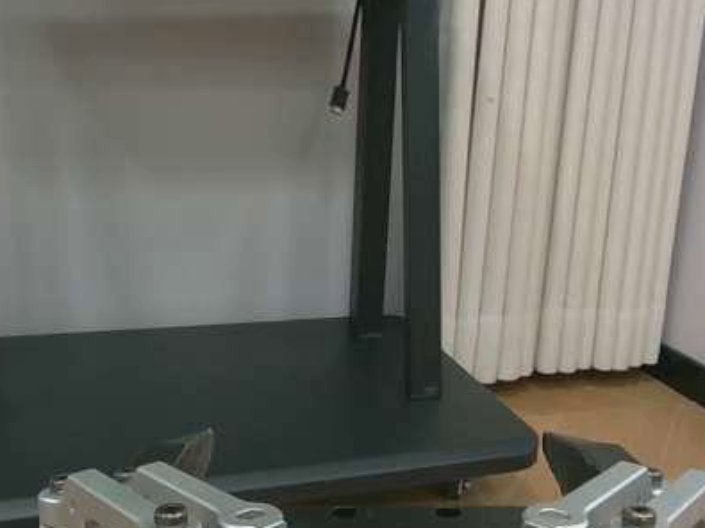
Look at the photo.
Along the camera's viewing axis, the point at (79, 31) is 91.1 centimeters out.
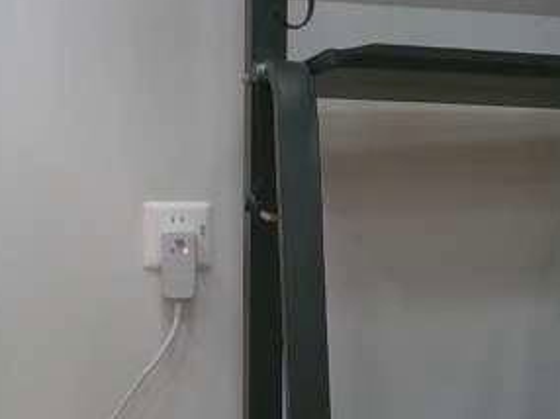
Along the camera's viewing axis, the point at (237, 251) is 101.0 centimeters out.
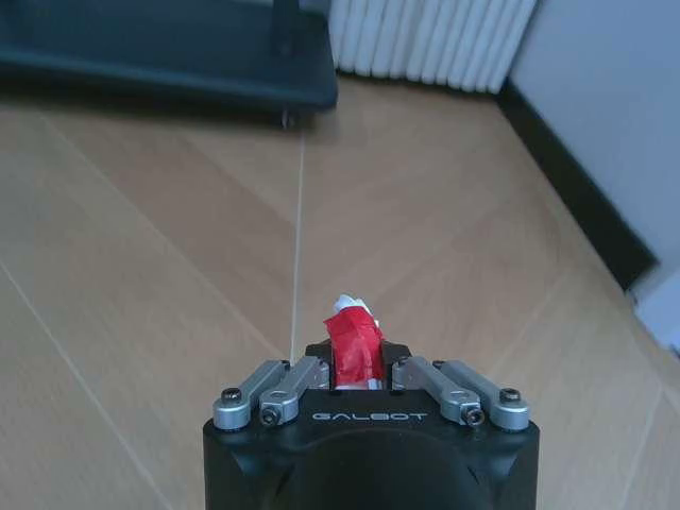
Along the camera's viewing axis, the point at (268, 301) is 43.7 centimeters out.
